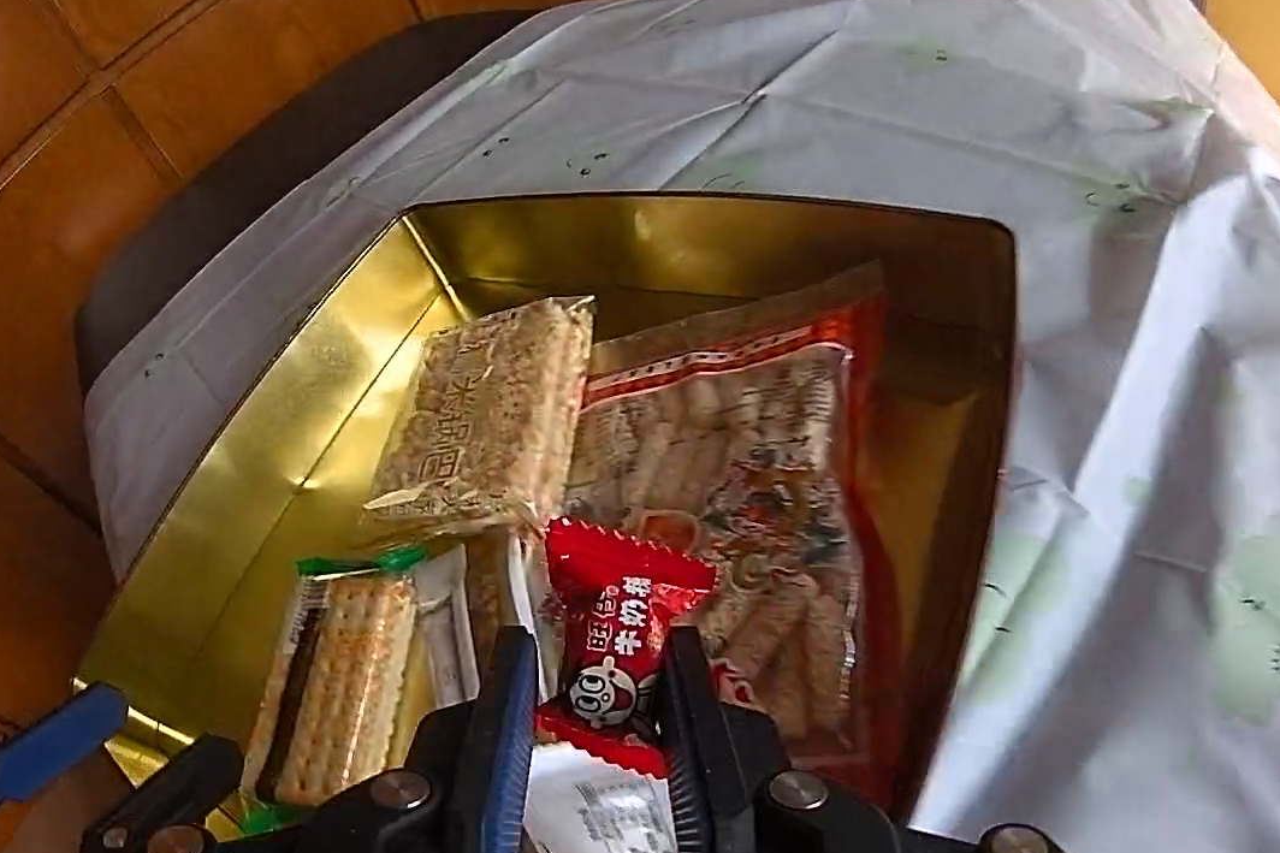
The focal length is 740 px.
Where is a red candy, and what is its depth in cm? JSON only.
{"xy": [620, 585], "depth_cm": 11.7}
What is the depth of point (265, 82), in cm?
75.6
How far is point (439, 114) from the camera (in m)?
0.524
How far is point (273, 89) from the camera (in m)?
0.769
